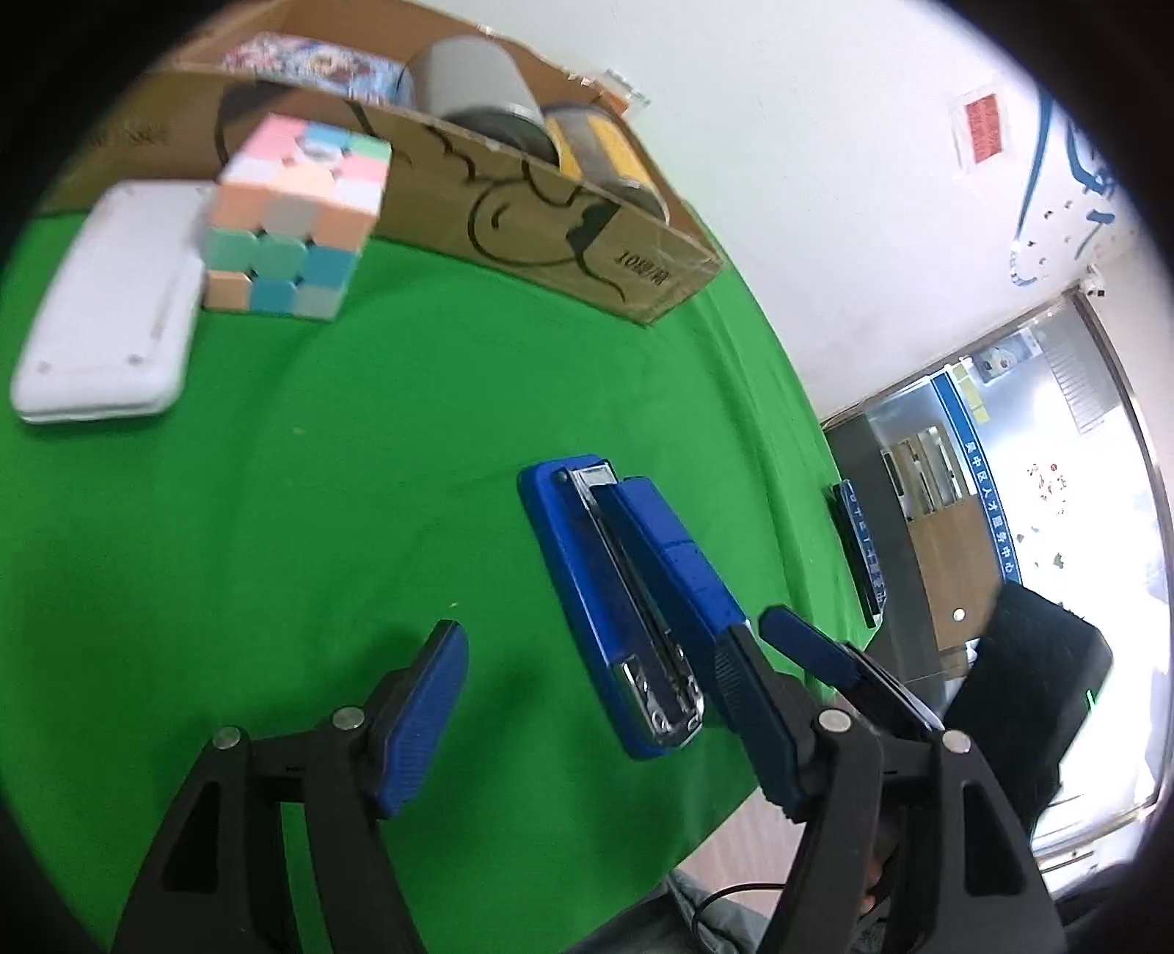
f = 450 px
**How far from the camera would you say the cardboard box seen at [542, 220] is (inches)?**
The cardboard box seen at [542, 220] sits about 7 inches away.

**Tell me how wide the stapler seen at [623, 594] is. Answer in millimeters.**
Just about 56 millimeters.

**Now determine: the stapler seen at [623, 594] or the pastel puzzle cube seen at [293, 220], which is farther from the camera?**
My answer is the stapler.

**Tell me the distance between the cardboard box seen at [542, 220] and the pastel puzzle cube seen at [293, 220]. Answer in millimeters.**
Just about 126 millimeters.

